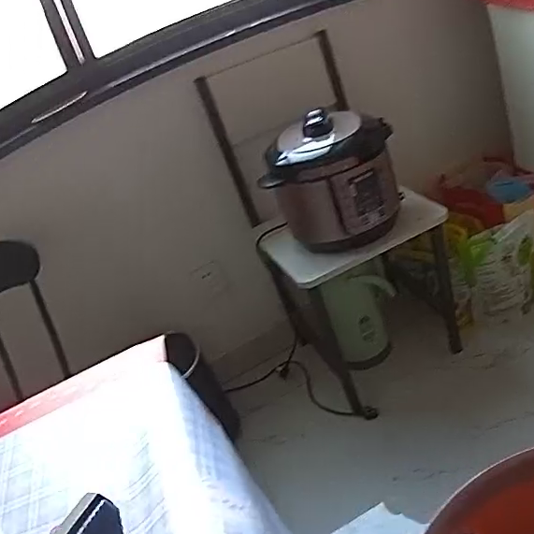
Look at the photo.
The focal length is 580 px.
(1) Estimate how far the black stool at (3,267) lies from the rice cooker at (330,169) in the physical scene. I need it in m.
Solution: 0.747 metres.
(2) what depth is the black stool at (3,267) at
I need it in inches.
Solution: 43.1 inches.
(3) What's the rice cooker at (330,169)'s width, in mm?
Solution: 282 millimetres.
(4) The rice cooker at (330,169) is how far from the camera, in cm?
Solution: 114.7 centimetres.
